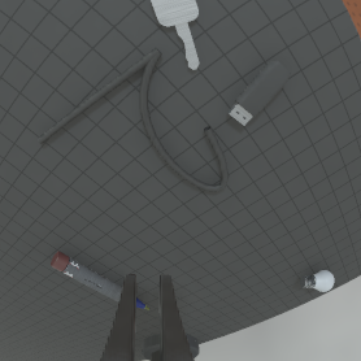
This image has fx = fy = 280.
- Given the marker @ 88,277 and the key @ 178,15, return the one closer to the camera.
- the key
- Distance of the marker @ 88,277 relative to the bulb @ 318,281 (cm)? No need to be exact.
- 24 centimetres
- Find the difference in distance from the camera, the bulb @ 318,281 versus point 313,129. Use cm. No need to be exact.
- 8 centimetres
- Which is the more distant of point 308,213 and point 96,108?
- point 308,213
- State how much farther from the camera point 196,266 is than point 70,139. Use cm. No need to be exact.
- 8 centimetres
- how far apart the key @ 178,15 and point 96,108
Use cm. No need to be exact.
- 8 centimetres
